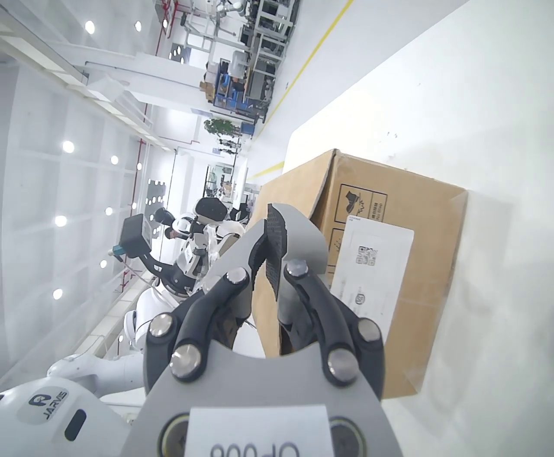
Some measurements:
the point at (114, 384) to the point at (296, 272) straight line (inches): 28.1
the point at (72, 169) distance from viewpoint (inches): 168.2
camera range to the point at (296, 272) (inches): 3.3
which nearer the point at (419, 313) vs the point at (423, 12): point at (419, 313)
the point at (164, 343) distance to camera (inches): 2.5
camera depth of the point at (114, 384) (inches): 19.4
the point at (72, 169) → the point at (164, 343) length (inches): 240.3
distance from camera to the point at (135, 152) (inches): 254.0
